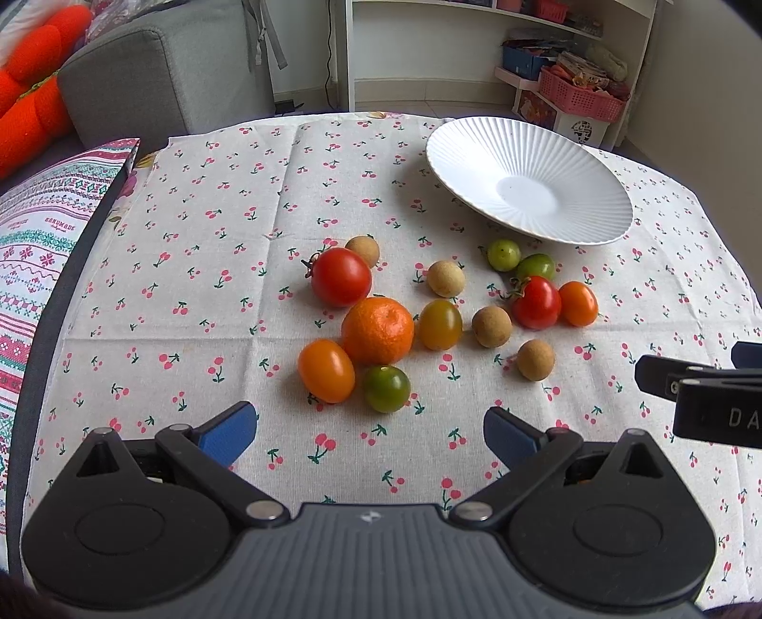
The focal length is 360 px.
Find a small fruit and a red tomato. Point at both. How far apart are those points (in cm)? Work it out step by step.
Small fruit: pixel (490, 323), depth ~ 21.3 cm
Red tomato: pixel (339, 274), depth ~ 22.1 cm
Offset in the image plane ~ 9.9 cm
Depth offset = 22.1 - 21.3 = 0.8 cm
Total distance = sqrt(offset in the image plane**2 + depth offset**2) = sqrt(9.9**2 + 0.8**2) = 9.9 cm
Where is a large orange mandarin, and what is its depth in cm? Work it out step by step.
Pixel: (376, 329)
Edge pixels: (341, 331), (414, 331)
Span in the image = 414 - 341 = 73 px
Physical span ~ 4.2 cm
Depth = focal length * physical span / span in the image = 360 * 4.2 / 73 = 20.7 cm
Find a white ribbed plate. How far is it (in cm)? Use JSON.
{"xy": [517, 173], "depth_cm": 32.9}
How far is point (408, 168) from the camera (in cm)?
33.4
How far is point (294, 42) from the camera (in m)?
0.883
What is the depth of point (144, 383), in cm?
21.0
